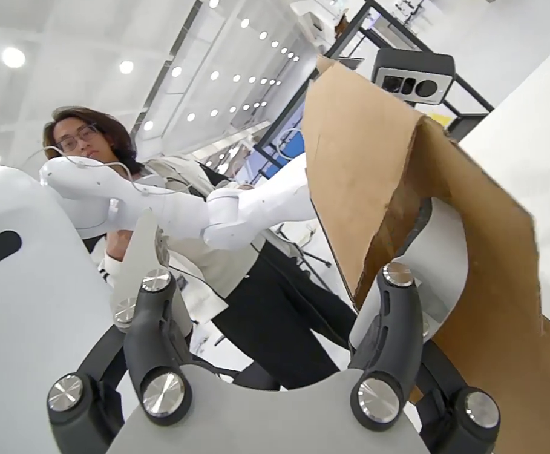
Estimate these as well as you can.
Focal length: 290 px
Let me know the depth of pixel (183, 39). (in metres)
3.815 metres
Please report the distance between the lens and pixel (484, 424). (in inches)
2.7 inches
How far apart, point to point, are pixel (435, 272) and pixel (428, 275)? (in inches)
0.1 inches
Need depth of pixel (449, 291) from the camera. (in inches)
3.4 inches
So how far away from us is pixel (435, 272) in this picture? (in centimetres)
8.7 centimetres
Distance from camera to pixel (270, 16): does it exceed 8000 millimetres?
No
